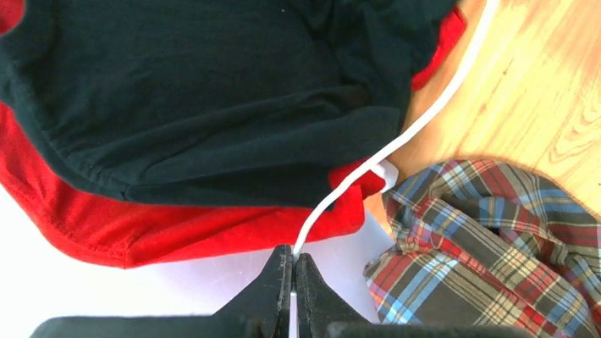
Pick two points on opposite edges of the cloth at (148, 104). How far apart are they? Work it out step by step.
Actual size: about 36.9 cm
Edges: (5, 104), (407, 104)
Apparent size = 407 - 5 = 402 px
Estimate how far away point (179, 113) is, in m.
0.280
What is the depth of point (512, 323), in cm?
30.2
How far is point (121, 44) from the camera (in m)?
0.292
